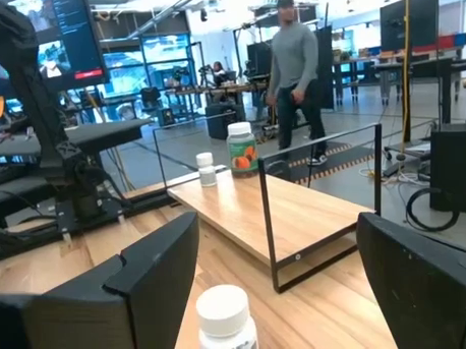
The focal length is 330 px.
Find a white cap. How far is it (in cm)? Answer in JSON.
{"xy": [223, 302], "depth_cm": 27.2}
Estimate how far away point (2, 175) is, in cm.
89.4
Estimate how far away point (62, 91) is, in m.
1.111
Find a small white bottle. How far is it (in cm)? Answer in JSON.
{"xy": [227, 325], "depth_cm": 25.7}
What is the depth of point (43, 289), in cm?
49.4
